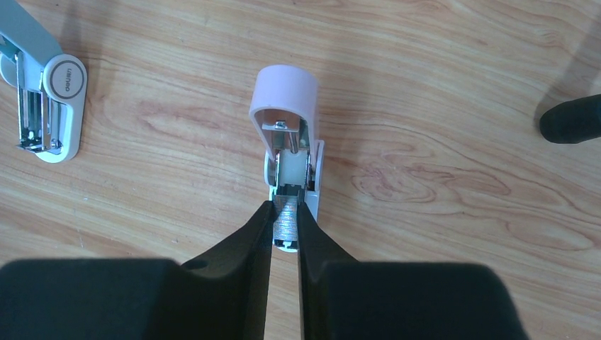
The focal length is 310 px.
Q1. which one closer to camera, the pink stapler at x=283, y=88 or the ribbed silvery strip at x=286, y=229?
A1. pink stapler

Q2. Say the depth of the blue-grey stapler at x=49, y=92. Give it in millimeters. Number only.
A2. 156

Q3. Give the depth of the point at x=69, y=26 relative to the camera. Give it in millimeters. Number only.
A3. 172

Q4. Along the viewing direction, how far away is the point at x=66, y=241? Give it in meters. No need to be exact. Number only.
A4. 0.20

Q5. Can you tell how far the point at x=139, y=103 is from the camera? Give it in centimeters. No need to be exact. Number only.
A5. 18

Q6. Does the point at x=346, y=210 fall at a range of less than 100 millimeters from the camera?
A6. No

